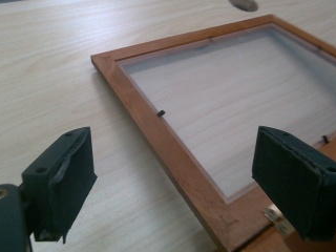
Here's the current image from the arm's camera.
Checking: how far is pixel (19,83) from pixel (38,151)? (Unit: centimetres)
7.4 centimetres
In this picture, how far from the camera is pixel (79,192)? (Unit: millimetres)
79 millimetres
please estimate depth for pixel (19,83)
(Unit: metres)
0.196 metres
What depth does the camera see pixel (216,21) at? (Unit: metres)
0.317 metres
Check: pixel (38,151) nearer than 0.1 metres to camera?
no
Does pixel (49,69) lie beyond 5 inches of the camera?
yes
